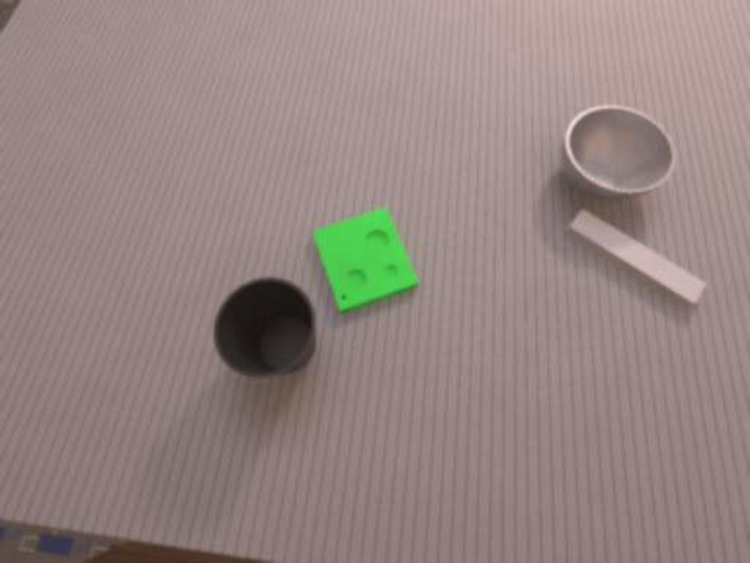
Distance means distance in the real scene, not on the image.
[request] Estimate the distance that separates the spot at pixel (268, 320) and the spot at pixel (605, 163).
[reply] Roughly 41.4 cm
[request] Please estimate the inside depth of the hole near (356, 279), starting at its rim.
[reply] Roughly 0.4 cm
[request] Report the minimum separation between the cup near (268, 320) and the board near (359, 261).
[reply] Roughly 2.9 cm
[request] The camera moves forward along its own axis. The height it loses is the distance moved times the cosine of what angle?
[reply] Roughly 20°
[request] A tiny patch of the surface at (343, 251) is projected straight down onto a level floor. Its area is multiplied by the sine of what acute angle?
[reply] Roughly 90°
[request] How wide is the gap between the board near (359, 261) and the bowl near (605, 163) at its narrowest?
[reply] Roughly 18.8 cm
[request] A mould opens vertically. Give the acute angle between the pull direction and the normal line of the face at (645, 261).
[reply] Roughly 1°
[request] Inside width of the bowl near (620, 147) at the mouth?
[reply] Roughly 10.1 cm
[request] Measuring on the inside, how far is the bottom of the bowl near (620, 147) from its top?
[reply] Roughly 5.0 cm
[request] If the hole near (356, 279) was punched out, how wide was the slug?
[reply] Roughly 2.1 cm
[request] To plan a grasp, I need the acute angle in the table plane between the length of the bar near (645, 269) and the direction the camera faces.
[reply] Roughly 47°
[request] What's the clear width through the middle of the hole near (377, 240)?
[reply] Roughly 2.5 cm
